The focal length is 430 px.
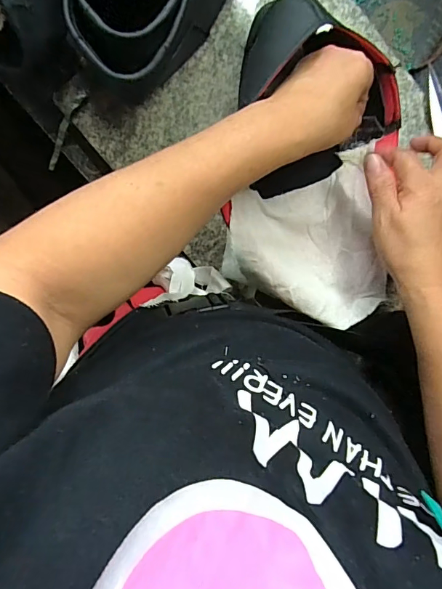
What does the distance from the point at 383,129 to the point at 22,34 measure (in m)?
0.318

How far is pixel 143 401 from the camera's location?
20.5 cm

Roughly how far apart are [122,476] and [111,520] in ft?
0.058

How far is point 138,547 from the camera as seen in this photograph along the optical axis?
5.50 inches

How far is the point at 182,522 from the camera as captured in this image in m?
0.156

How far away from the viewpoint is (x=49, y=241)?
0.799 ft

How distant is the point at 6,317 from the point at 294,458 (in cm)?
16.2

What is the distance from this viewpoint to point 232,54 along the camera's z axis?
406 mm

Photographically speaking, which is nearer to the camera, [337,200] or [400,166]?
[400,166]

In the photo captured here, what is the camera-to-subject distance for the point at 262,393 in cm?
26.6

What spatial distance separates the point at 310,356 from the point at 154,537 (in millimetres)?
191

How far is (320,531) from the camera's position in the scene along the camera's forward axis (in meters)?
0.193

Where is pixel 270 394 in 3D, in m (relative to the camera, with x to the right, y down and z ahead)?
(0.031, 0.063, 0.267)

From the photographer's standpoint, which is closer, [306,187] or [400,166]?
[400,166]

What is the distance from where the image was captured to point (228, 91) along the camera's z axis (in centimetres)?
40.9

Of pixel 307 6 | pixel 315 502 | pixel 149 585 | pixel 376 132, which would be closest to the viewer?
pixel 149 585

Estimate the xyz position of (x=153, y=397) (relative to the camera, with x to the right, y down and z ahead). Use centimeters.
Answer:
(-3.4, 5.2, 21.2)

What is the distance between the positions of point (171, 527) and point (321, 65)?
325mm

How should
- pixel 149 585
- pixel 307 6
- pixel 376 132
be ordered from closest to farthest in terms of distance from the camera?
pixel 149 585 → pixel 307 6 → pixel 376 132

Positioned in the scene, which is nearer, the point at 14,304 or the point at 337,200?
the point at 14,304

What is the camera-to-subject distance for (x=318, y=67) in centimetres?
32.5

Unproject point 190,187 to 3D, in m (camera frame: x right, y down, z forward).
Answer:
(-0.020, -0.069, 0.274)

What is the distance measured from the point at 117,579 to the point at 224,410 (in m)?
0.091
